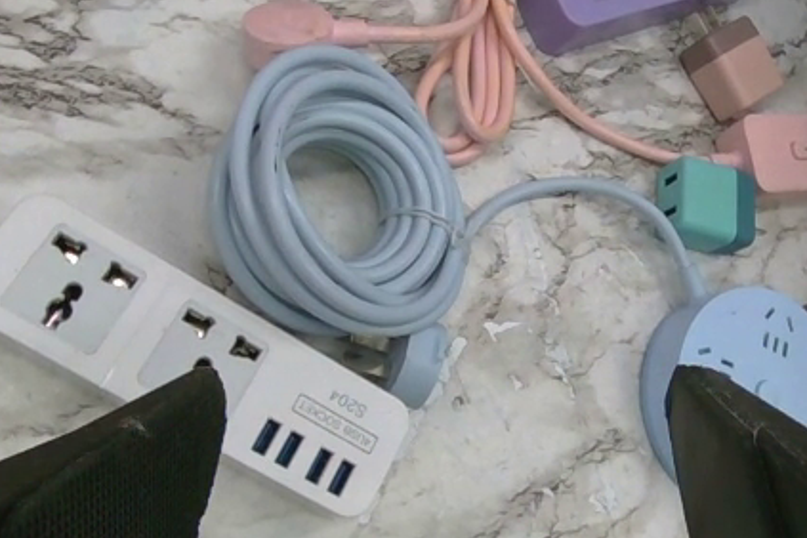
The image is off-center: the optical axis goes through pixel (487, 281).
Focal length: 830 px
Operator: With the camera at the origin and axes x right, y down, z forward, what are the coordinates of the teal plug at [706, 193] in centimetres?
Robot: (11.1, -4.4, 41.5)
